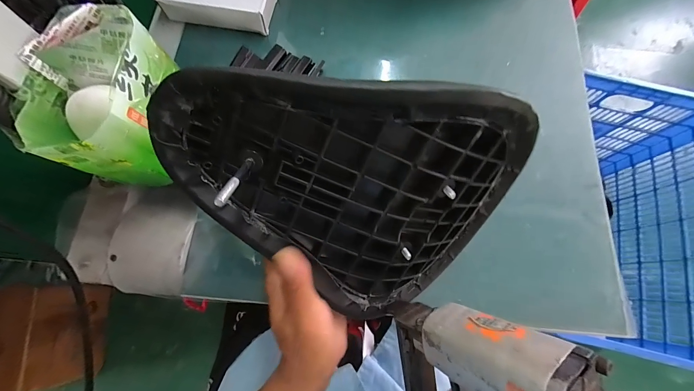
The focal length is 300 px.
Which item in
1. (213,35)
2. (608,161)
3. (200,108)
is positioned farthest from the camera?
(608,161)

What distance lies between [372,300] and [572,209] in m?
0.238

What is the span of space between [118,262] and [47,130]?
0.435ft

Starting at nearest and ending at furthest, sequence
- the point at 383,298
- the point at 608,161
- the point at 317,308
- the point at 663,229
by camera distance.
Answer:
the point at 317,308, the point at 383,298, the point at 663,229, the point at 608,161

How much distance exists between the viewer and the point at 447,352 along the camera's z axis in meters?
0.182

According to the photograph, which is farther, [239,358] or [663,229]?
[663,229]

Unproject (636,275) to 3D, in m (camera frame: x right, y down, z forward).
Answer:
(0.914, 0.251, 0.937)

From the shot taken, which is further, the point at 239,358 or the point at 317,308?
the point at 239,358

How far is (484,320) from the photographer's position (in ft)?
0.606

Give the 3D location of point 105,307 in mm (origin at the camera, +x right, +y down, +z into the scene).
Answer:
(-791, 366, 974)

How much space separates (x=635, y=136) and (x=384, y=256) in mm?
1296

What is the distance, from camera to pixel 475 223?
0.255 meters

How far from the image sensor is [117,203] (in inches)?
11.77

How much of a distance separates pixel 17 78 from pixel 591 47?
192.9cm

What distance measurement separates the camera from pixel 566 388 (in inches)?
5.19

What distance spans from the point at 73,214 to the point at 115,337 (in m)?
0.912

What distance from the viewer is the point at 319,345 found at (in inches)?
8.21

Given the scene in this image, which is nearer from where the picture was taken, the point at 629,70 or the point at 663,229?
the point at 663,229

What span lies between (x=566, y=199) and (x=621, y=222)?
1.033 metres

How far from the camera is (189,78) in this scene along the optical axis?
6.67 inches

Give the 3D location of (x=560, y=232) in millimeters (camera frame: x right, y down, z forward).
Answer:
(220, 38, 307)

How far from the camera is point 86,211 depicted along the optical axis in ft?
0.968

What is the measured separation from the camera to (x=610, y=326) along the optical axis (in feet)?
0.898
